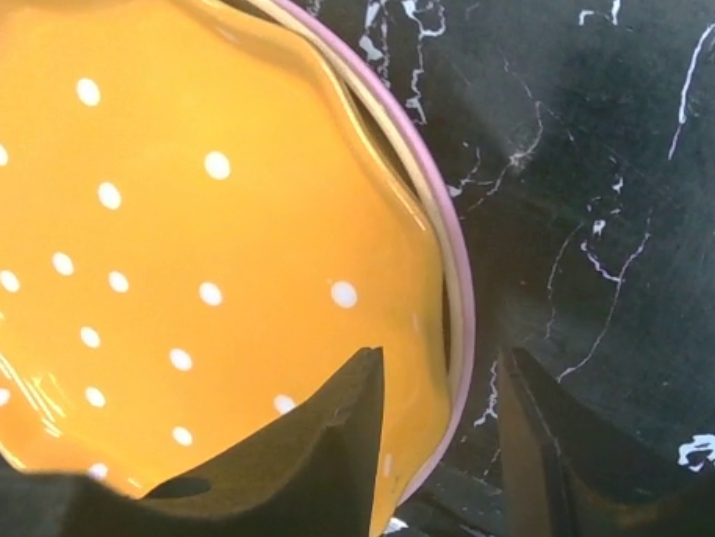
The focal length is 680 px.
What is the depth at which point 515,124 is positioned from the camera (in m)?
0.191

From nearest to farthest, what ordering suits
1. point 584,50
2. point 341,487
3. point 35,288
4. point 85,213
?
point 341,487 < point 584,50 < point 85,213 < point 35,288

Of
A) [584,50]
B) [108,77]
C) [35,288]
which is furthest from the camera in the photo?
[35,288]

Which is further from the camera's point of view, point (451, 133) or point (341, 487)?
point (451, 133)

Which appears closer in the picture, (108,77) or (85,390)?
(108,77)

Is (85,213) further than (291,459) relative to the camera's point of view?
Yes

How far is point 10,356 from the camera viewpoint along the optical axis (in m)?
0.263

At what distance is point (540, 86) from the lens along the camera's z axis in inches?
7.25

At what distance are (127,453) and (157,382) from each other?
41mm

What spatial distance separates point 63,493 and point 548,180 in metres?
0.173

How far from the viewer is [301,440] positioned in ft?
0.306

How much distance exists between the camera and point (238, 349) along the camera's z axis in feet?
0.696

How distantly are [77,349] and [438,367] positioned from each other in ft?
0.444

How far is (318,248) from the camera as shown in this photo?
18.4 centimetres

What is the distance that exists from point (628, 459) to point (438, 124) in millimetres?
138

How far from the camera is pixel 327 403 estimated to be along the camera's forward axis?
11.0 centimetres

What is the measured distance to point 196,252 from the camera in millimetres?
206

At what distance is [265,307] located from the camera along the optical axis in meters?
0.201

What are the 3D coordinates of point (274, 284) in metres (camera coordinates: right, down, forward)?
(-0.023, 0.004, 0.196)

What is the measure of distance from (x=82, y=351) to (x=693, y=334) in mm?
201

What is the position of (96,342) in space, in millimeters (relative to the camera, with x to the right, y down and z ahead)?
(-87, 25, 242)

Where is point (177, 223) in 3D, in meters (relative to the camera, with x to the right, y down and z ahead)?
(-0.051, -0.013, 0.205)

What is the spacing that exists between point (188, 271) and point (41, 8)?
0.081 metres
